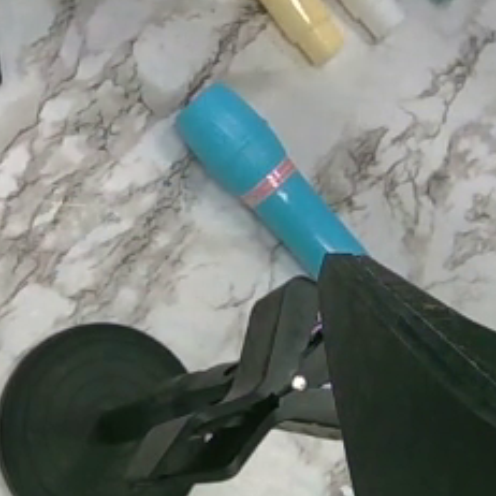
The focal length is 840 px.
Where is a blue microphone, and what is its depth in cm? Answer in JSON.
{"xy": [226, 134], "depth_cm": 47.8}
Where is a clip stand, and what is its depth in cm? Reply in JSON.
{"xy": [106, 430], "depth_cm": 42.0}
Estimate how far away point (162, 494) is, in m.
0.43
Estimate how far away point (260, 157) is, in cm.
47.8
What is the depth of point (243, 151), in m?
0.48
